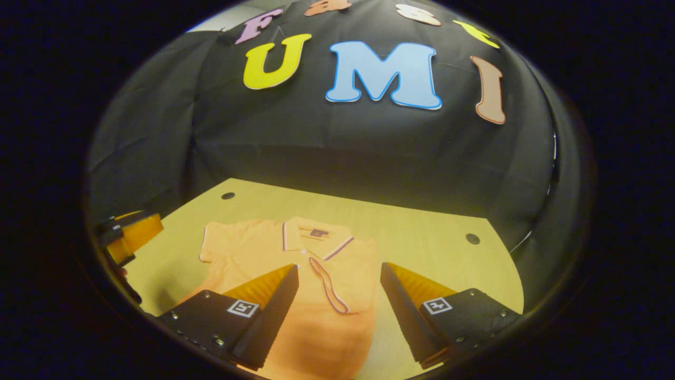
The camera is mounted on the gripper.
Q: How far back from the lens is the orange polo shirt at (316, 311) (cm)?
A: 21.0 centimeters
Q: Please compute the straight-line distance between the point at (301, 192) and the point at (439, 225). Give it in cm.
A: 46.9 centimeters
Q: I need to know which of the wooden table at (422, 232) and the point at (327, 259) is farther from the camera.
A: The wooden table at (422, 232)
